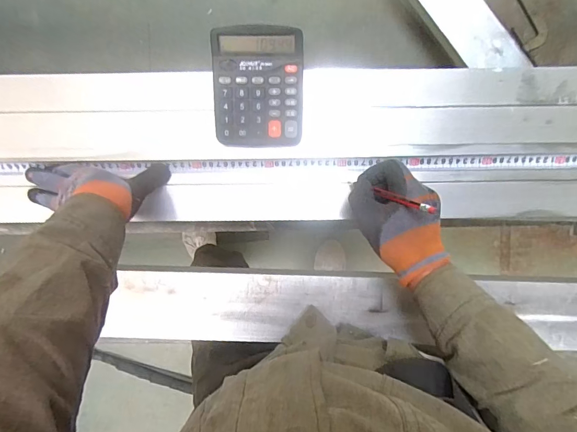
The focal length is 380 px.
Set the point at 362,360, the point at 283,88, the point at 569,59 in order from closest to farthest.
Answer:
1. the point at 362,360
2. the point at 283,88
3. the point at 569,59

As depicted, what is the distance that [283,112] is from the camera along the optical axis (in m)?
0.495

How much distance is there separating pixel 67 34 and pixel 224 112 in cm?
108.7

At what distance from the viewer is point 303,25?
127.9cm

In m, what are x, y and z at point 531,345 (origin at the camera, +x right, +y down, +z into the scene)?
(0.229, 0.123, 0.354)

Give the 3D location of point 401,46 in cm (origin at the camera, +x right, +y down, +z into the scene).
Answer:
(37.5, -56.1, 124.5)

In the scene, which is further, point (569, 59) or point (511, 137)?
point (569, 59)

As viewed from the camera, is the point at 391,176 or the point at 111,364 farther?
the point at 111,364

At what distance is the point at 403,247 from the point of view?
0.413 metres

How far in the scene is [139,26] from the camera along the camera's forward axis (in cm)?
125.8

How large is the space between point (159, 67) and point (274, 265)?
2.595ft

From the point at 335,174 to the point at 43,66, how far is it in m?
1.203

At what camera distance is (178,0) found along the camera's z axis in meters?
1.248

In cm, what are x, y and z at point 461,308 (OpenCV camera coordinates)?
(17.6, 9.4, 38.2)

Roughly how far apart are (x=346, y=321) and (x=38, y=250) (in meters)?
0.386

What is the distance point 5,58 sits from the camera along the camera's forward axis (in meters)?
1.238

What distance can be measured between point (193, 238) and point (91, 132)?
0.618m

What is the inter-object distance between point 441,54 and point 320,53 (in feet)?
1.302

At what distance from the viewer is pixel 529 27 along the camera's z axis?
122.8 centimetres

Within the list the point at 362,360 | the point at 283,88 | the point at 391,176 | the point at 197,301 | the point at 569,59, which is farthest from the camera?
the point at 569,59

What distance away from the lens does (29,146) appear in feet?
1.979

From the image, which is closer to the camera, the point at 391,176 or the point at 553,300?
the point at 391,176

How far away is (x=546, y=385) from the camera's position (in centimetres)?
32.5
